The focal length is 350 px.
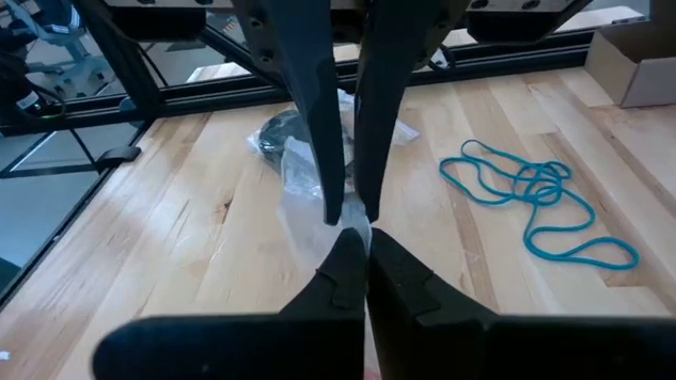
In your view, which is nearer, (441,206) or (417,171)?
(441,206)

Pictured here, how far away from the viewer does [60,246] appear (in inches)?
14.09

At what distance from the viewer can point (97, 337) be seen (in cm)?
27.1

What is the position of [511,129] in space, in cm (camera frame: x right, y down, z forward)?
(19.1, -6.7, 38.0)

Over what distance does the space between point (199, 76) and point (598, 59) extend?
59.9cm

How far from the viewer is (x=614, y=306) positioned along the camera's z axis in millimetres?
226

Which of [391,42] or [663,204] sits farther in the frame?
[663,204]

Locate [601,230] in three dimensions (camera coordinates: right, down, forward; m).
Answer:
(0.207, 0.031, 0.270)

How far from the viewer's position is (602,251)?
10.11 inches

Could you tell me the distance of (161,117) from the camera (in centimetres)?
53.7

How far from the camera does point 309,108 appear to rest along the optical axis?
105 mm

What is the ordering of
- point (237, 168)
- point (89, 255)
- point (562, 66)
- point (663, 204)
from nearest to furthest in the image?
point (663, 204)
point (89, 255)
point (237, 168)
point (562, 66)

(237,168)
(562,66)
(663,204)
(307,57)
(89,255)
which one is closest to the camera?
(307,57)

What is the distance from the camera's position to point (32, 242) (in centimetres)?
39.5

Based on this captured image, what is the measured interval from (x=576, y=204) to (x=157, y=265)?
0.374 m

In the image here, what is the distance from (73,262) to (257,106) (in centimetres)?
29.9

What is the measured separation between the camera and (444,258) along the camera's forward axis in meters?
0.274

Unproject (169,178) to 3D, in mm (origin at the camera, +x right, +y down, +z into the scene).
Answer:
(-203, -14, 414)

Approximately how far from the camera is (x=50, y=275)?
328mm

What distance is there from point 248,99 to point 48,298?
1.097 ft

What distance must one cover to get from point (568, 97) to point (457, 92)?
0.417ft

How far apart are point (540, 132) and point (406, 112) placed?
153 mm

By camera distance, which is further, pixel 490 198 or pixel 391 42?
pixel 490 198
